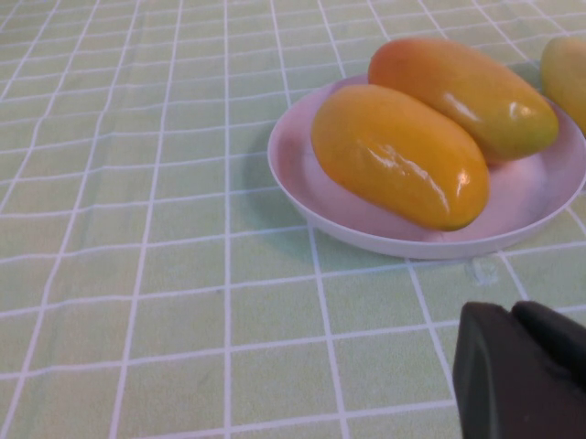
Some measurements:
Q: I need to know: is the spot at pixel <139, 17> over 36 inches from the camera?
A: no
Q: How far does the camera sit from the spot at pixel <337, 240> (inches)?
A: 12.3 inches
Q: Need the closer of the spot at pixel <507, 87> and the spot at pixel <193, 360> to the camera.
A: the spot at pixel <193, 360>
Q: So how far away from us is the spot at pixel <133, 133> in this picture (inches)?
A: 16.5 inches
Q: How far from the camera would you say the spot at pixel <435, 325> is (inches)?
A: 10.4 inches
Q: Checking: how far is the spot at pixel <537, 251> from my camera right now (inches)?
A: 11.5 inches
